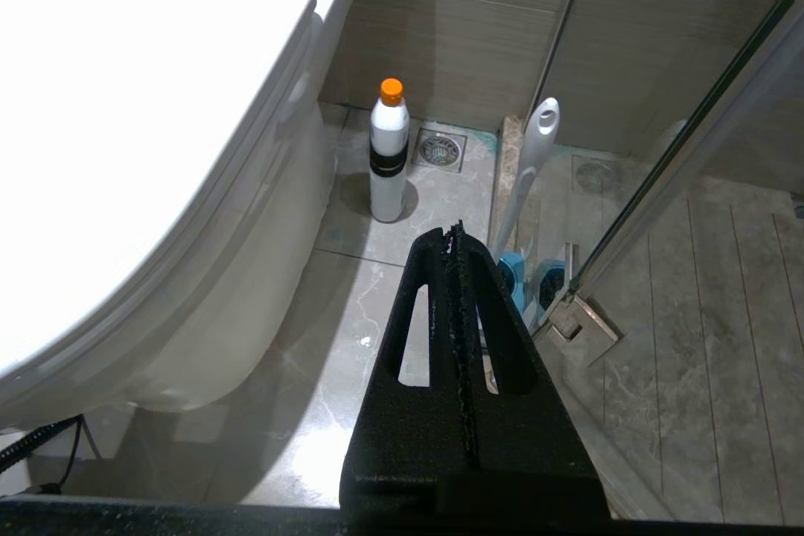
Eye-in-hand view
camera-nearest of the floor drain and the cleaner	The cleaner.
the cleaner real width	0.059 m.
Distance (the floor drain, the cleaner)	0.251 m.
